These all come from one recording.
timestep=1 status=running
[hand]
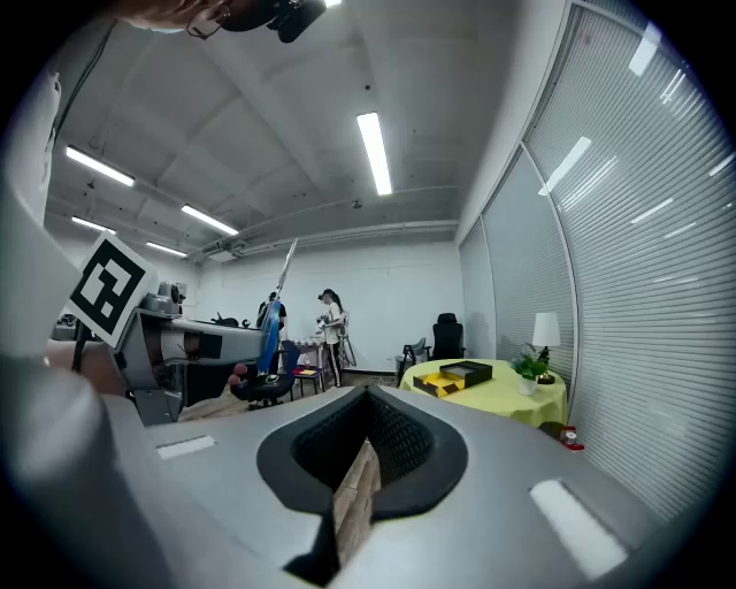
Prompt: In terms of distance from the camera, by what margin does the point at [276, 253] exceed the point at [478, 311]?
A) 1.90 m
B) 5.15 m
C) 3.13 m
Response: A

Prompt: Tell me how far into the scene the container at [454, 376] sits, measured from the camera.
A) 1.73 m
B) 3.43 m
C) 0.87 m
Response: C

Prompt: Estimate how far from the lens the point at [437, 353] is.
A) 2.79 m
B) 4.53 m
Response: A

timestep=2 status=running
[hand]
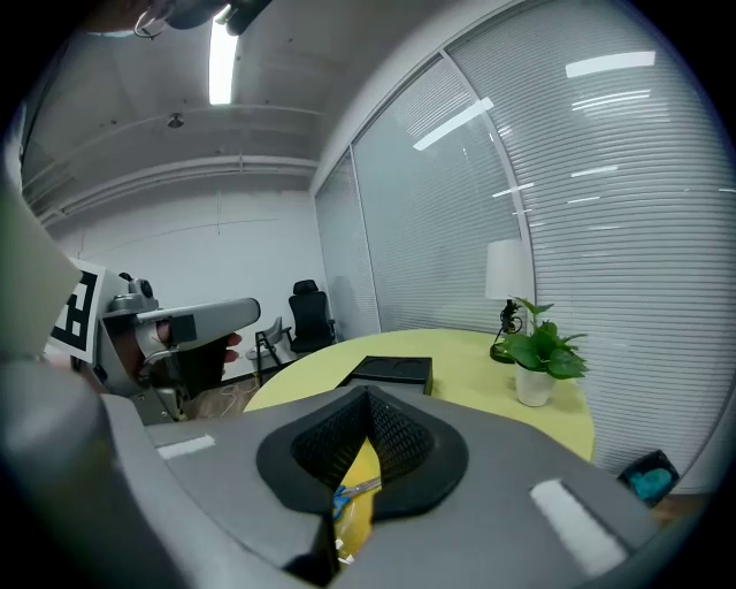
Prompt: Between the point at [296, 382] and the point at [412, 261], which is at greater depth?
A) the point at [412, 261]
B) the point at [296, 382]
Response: A

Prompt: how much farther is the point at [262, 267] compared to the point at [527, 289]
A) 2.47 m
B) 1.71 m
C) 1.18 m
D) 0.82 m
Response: B

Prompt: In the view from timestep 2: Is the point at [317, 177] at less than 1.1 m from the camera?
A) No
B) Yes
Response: A

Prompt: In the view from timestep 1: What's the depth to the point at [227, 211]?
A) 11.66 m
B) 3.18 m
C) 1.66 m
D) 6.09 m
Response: B

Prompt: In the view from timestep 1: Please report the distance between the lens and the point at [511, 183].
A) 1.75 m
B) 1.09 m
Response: B

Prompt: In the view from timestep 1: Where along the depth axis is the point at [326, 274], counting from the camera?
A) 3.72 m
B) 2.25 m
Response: A

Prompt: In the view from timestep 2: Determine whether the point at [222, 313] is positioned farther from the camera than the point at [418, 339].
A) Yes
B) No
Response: B

